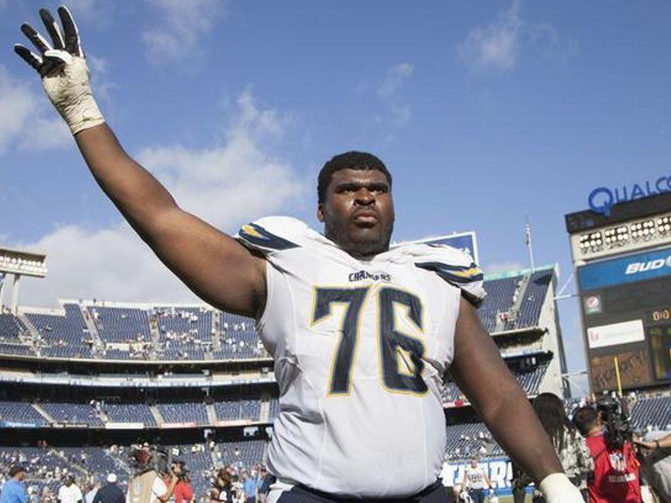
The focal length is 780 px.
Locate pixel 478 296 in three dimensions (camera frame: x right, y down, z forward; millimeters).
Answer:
(498, 158, 2703)

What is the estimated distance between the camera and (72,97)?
2.44 metres

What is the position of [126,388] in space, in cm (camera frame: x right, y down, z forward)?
(-1340, 879, 5062)

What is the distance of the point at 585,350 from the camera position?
1428 inches

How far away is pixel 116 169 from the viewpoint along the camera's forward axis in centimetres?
235

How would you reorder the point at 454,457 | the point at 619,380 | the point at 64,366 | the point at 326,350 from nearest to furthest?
1. the point at 326,350
2. the point at 619,380
3. the point at 454,457
4. the point at 64,366

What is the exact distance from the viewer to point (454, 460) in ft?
132

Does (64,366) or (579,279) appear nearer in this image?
(579,279)

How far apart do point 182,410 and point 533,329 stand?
75.0ft

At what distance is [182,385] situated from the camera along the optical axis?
50568 mm

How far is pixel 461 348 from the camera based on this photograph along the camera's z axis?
8.92 ft

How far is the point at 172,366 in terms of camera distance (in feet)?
170

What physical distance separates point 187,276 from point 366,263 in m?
0.60

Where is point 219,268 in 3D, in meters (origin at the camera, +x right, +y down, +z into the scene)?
(-0.35, 0.05, 2.39)

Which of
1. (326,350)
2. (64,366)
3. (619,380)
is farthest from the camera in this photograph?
(64,366)

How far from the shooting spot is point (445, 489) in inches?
97.5

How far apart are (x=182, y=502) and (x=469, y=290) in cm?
1088

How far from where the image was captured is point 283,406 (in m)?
2.42

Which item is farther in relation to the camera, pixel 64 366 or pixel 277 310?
pixel 64 366

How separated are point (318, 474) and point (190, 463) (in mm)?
47067

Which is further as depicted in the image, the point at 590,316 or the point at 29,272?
the point at 29,272

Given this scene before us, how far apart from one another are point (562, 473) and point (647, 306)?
35.4 metres

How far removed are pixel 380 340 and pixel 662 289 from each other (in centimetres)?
3596
